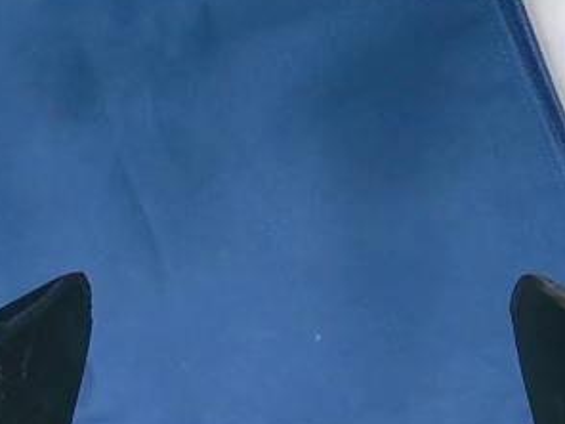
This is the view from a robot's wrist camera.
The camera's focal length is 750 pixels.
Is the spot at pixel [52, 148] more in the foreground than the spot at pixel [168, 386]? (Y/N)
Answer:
Y
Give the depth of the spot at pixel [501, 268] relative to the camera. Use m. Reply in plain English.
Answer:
It's 0.212 m away.
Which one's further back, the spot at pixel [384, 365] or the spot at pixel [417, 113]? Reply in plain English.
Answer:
My answer is the spot at pixel [384, 365].
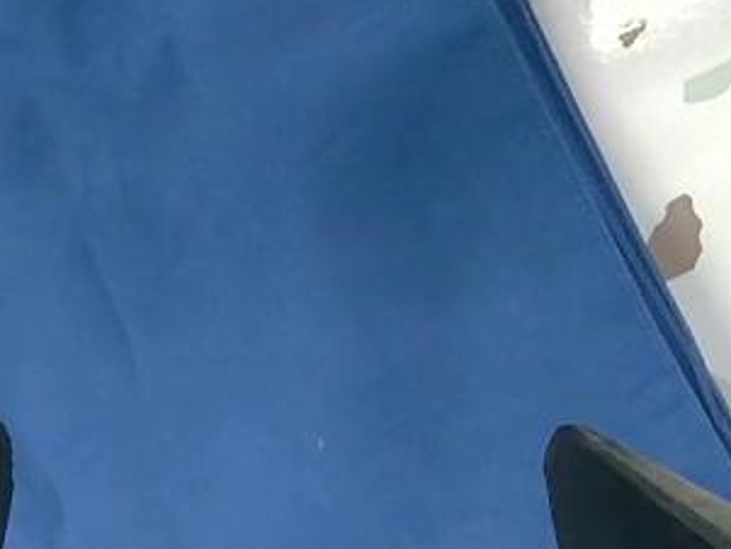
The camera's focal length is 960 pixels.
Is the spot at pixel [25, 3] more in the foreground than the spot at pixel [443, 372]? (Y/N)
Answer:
Y
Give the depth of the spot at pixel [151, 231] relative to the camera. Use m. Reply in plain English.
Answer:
It's 0.223 m away.
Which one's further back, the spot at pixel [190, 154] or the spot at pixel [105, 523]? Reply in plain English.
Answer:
My answer is the spot at pixel [105, 523].
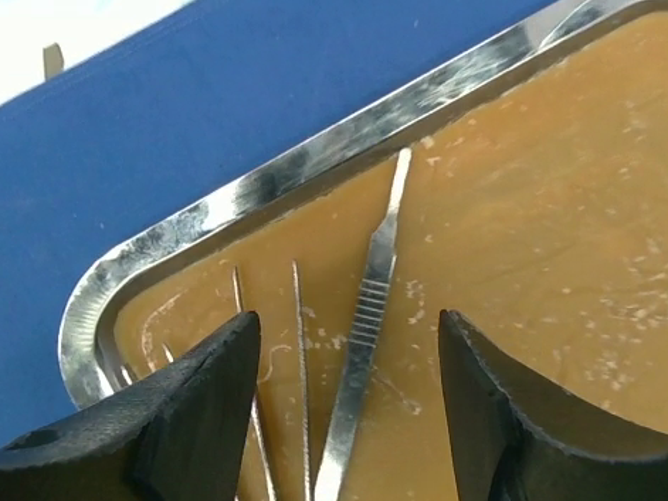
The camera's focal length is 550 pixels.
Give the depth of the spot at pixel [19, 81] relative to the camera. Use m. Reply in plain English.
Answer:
It's 0.206 m away.
